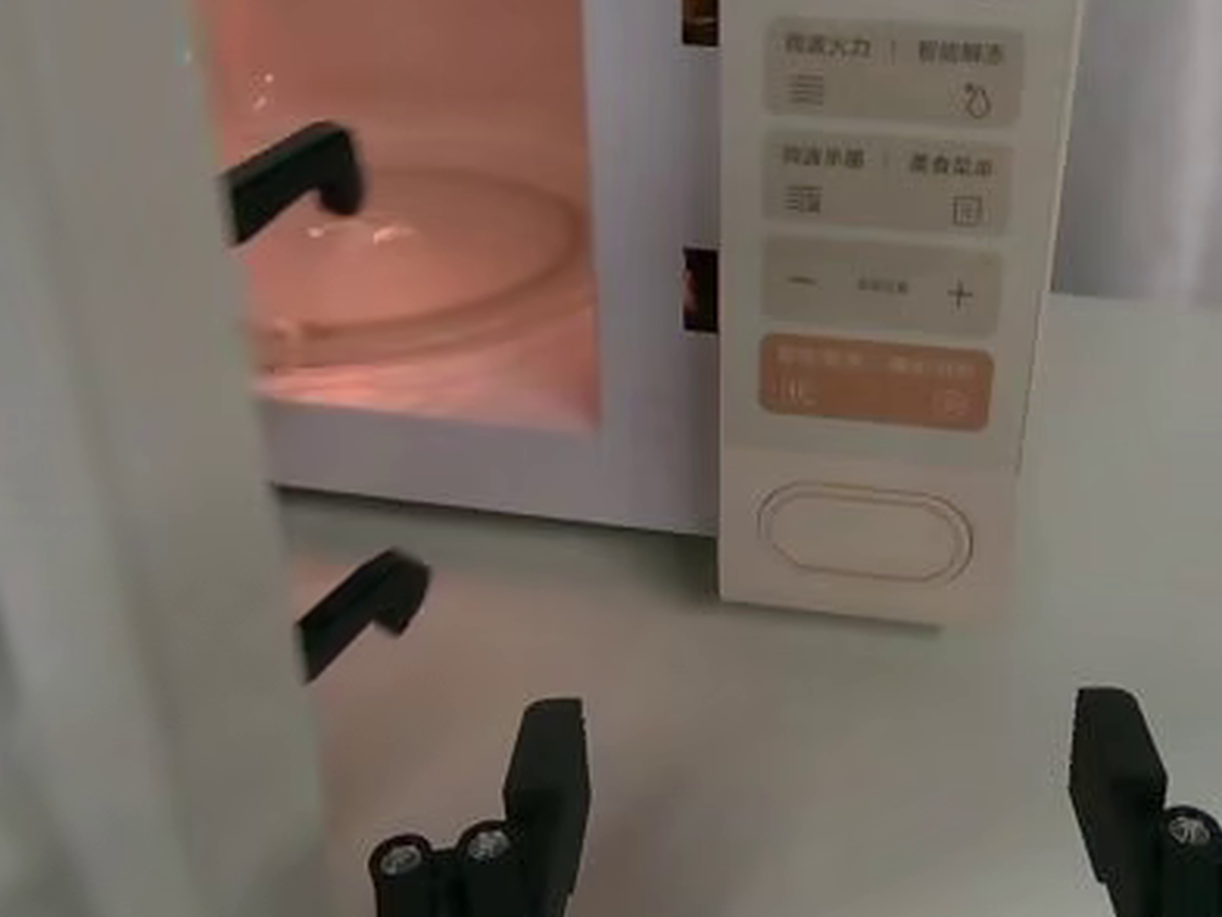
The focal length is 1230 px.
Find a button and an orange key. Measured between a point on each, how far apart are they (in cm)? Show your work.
Button: at (865, 534), depth ~ 32.9 cm
Orange key: at (871, 385), depth ~ 31.0 cm
Gap in the image plane ~ 4.1 cm
Depth gap = 32.9 - 31.0 = 1.9 cm
Distance = sqrt(gap in the image plane**2 + depth gap**2) = sqrt(4.1**2 + 1.9**2) = 4.5 cm
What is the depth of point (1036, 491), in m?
0.429
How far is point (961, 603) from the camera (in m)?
0.334
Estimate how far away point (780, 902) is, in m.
0.274
